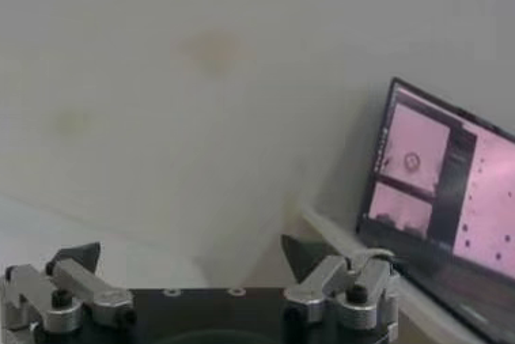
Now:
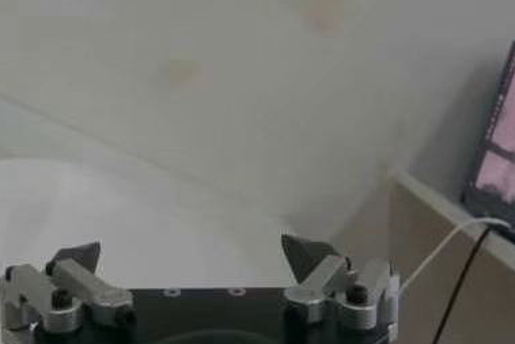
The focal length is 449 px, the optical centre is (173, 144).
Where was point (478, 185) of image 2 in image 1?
[372, 216]
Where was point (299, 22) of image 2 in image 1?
[192, 67]
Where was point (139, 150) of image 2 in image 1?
[41, 201]
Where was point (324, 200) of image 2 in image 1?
[234, 239]
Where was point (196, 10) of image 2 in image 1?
[89, 59]
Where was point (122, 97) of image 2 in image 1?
[21, 148]
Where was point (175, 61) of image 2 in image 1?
[73, 110]
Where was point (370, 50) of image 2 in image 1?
[263, 91]
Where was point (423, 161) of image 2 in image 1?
[326, 194]
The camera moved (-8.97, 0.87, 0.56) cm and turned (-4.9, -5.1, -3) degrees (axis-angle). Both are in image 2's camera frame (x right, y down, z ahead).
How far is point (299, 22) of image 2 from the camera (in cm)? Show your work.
Match in image 1: (192, 67)
Lens distortion: small
Without the rotation = (192, 67) rotated by (4.9, 5.1, 3) degrees = (238, 28)
Disparity in x = 238 − 299 = -61 px
Pixels from centre = 238 − 173 = 65 px
Depth = (focal length × move right − pixels from centre × move ahead) ÷ disparity = (449 × (-8.97) − 65 × 0.56) ÷ (-61) = (-4027.53 − 36.4) ÷ (-61) = -4063.93 ÷ (-61) = 66.6 cm
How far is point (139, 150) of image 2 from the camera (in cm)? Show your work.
Match in image 1: (41, 201)
Lens distortion: small
Without the rotation = (41, 201) rotated by (4.9, 5.1, 3) degrees = (82, 156)
Disparity in x = 82 − 139 = -57 px
Pixels from centre = 82 − 173 = -91 px
Depth = (focal length × move right − pixels from centre × move ahead) ÷ disparity = (449 × (-8.97) − (-91) × 0.56) ÷ (-57) = (-4027.53 − (-50.96)) ÷ (-57) = -3976.57 ÷ (-57) = 69.8 cm
